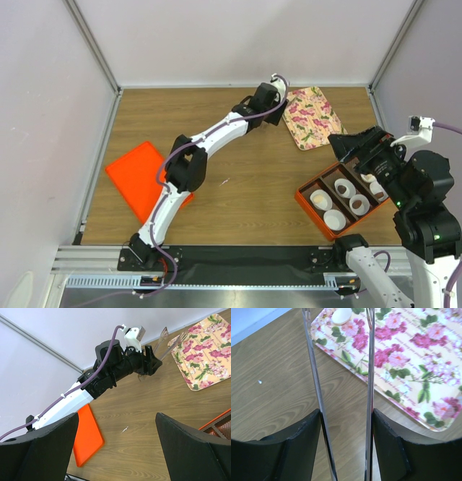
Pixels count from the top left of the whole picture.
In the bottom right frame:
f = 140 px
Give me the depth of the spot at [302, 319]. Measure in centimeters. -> 27.7
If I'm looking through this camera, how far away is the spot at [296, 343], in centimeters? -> 27.1
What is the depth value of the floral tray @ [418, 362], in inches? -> 10.0
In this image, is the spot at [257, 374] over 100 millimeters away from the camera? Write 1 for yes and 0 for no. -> 1
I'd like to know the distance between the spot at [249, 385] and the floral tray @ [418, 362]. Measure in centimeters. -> 31.7
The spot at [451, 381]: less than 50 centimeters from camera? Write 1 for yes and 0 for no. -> 1
